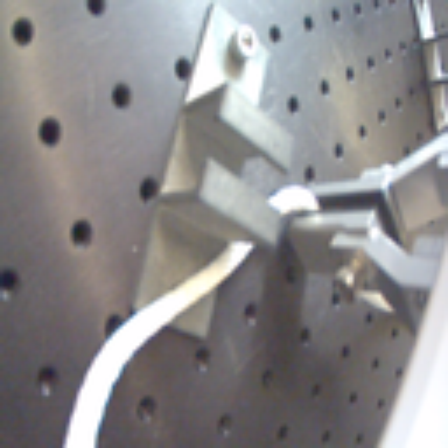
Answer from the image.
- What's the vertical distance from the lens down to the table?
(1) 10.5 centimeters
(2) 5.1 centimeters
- (1) 10.5 centimeters
